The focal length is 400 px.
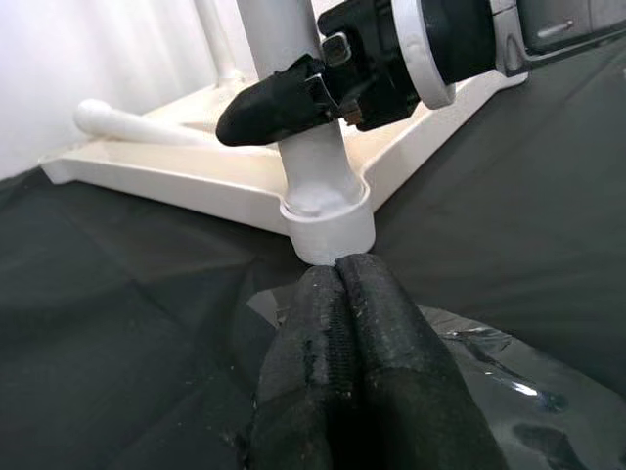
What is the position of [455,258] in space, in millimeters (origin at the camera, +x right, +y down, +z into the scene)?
(74, 11, 202)

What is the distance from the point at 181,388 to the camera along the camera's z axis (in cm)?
17.5

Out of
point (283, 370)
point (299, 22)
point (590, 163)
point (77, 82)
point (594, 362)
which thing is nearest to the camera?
point (283, 370)

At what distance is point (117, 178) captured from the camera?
0.42 metres

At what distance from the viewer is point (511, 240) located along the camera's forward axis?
7.99 inches

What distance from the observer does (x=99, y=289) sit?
0.27 metres

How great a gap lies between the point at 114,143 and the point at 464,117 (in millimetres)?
418

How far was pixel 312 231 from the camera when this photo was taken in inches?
8.53

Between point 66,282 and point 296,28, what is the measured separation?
250 millimetres

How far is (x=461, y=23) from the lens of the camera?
149 millimetres

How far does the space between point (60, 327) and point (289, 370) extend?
0.786ft

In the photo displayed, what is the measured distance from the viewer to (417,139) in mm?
279

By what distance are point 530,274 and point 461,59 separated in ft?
0.33

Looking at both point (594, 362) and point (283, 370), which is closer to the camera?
point (283, 370)

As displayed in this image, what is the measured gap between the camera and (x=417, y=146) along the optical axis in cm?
28.2

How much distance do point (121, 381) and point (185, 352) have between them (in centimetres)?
3.2

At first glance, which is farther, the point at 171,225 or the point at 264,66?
the point at 171,225

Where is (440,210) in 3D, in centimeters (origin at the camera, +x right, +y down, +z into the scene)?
(8.1, -1.6, 24.4)

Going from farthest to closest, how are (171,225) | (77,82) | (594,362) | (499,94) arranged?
(77,82) → (499,94) → (171,225) → (594,362)

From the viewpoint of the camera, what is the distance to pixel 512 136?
0.31 metres

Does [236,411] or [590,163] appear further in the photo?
[590,163]

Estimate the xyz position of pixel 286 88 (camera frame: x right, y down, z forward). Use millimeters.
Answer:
(-11, -64, 171)

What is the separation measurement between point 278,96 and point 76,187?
1.469 ft
